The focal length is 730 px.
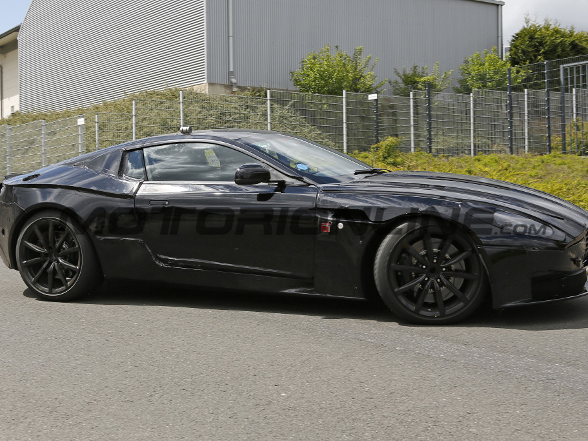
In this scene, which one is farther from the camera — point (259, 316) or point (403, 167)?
point (403, 167)

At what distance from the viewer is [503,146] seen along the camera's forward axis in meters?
18.5

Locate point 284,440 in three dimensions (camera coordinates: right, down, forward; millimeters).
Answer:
(-39, 890, 2953)

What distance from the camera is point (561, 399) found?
3.36 meters

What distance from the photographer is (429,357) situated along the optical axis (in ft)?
13.4

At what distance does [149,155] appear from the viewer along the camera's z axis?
19.3 ft

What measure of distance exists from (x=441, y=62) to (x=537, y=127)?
19007mm

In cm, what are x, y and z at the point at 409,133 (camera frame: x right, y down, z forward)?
(322, -241, 2034)

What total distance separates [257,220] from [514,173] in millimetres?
8249

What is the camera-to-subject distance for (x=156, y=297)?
610cm

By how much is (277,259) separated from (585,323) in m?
2.10

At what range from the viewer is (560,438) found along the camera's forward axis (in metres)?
2.90

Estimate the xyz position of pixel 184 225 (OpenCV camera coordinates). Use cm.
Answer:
(-82, 4, 547)

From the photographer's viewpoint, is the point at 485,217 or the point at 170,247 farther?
the point at 170,247

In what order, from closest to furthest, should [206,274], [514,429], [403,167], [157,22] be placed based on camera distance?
1. [514,429]
2. [206,274]
3. [403,167]
4. [157,22]

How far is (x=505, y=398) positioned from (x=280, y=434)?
1106 millimetres

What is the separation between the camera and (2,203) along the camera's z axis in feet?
20.6

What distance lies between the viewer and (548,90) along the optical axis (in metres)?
15.9

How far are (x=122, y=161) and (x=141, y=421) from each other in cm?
318

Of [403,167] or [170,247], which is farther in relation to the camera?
[403,167]

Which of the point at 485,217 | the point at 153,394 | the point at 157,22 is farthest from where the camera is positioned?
the point at 157,22

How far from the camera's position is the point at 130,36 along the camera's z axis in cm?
3213

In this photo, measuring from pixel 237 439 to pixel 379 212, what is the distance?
2.22 m
